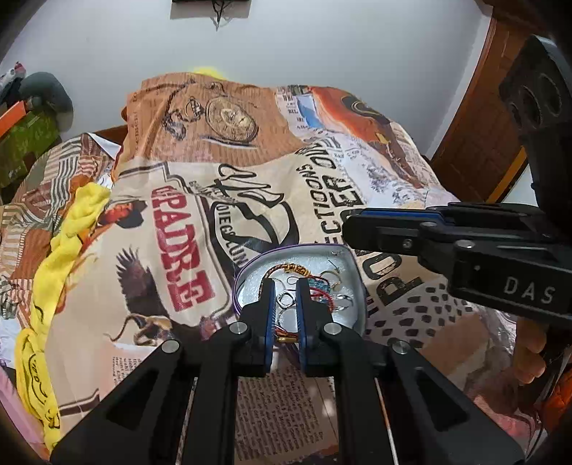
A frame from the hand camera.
Taking depth into account, the surface at 411,341 and the surface at 370,260 are 9.8 cm apart.
The surface at 412,88 sits deeper in the scene than the surface at 411,341, by 111.8 cm.
The surface at 370,260 sits 21.4 cm from the camera.
The surface at 403,266 lies at roughly 18.9 cm from the camera.
Seen from the camera, the surface at 192,141 lies at a depth of 35.3 cm.
In this image, the depth of the surface at 200,259 is roughly 18.3 cm.
